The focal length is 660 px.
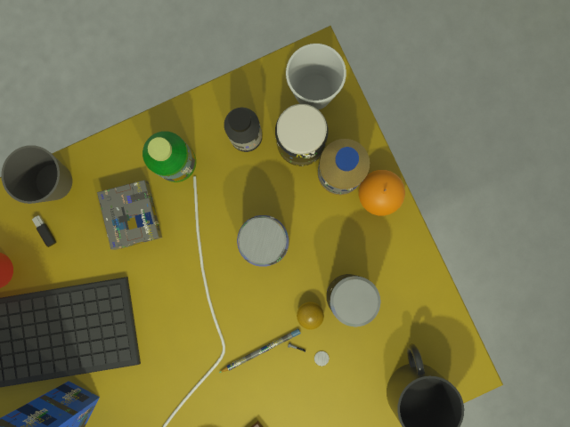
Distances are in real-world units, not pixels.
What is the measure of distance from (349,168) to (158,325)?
0.378m

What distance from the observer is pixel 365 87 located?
6.457 ft

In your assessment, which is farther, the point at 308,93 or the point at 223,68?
the point at 223,68

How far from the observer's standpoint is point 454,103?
1.960m

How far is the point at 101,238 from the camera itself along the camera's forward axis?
3.281ft

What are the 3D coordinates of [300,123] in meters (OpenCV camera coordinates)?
(0.021, -0.121, 0.892)

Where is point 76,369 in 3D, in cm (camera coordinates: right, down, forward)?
(-30.6, 22.9, 97.4)

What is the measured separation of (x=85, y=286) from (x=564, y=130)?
4.977ft

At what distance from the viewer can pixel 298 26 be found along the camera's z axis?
1.984 metres

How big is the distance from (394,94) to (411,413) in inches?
46.93

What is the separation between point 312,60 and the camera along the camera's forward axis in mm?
958

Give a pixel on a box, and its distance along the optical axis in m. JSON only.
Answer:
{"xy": [129, 214], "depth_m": 0.973}

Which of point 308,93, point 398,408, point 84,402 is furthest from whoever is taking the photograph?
point 308,93

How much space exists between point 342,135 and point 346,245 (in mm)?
165

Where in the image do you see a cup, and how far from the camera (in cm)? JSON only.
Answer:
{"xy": [35, 175], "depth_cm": 99.8}

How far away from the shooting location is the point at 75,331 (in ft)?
3.207

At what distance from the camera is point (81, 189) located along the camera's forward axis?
100.5 centimetres

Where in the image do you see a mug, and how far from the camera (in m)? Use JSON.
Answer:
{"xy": [423, 395], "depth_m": 0.973}

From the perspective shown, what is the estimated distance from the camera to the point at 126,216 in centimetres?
97.3

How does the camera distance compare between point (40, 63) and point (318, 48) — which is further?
point (40, 63)
